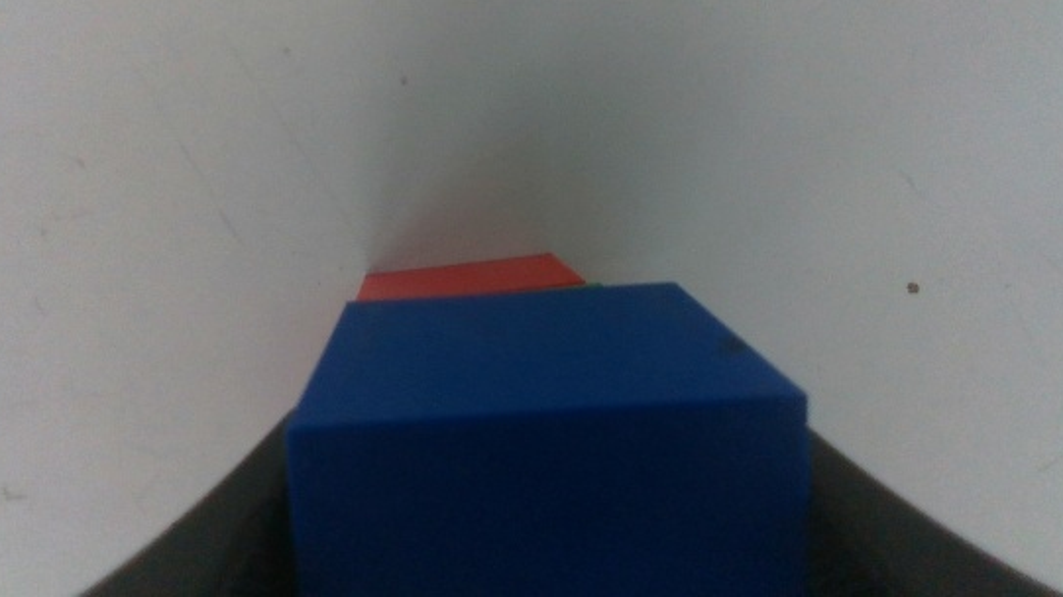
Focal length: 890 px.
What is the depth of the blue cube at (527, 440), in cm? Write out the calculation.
True size ≈ 5.7 cm
Edges: (287, 440), (806, 440)
Apparent size = 806 - 287 = 519 px
Depth = focal length · true size / apparent size = 890 · 5.7 / 519 = 9.8 cm
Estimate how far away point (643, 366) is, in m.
0.105
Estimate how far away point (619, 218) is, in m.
0.234
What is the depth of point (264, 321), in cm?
22.7
